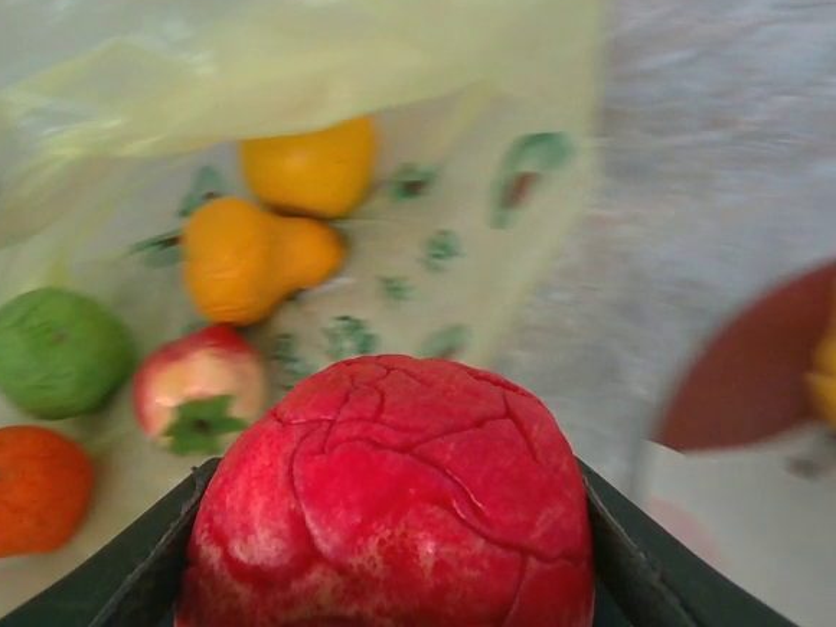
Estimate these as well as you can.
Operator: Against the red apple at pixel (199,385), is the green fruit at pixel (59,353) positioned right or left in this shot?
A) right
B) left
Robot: B) left
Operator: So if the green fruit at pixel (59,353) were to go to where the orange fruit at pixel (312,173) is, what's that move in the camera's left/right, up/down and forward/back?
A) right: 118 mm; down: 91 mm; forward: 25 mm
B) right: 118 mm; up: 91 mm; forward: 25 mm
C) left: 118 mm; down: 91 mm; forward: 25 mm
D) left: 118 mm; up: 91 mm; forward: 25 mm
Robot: B) right: 118 mm; up: 91 mm; forward: 25 mm
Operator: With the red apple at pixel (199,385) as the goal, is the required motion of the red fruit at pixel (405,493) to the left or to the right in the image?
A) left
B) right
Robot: A) left
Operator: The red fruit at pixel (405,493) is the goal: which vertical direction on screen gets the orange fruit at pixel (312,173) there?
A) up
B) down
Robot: B) down
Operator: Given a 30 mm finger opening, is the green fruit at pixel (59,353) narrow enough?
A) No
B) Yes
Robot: A) No
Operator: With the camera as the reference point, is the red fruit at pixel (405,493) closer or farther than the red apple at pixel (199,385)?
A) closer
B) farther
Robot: A) closer
